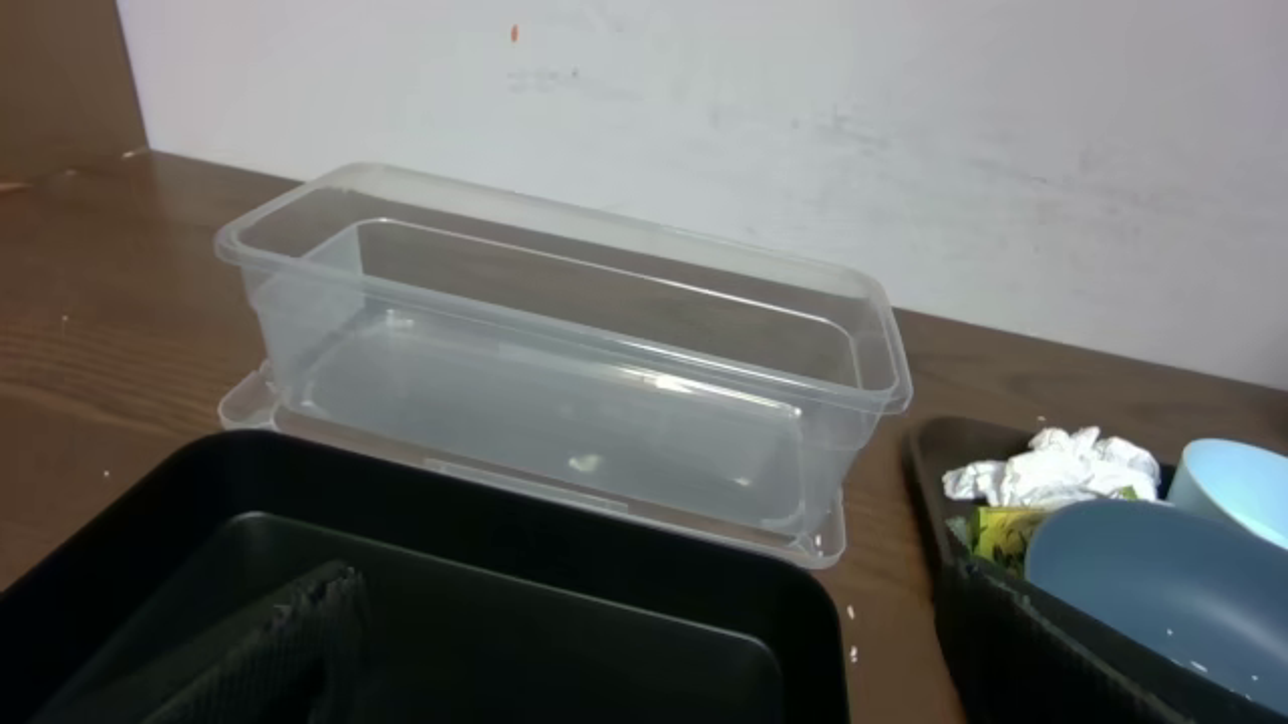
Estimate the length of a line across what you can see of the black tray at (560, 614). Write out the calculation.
True size ≈ 26.7 cm
Edges: (27, 577), (808, 577)
Size in pixels = 808 - 27 = 781 px
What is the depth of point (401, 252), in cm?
40.9
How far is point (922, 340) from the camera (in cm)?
56.4
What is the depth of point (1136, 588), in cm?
32.1
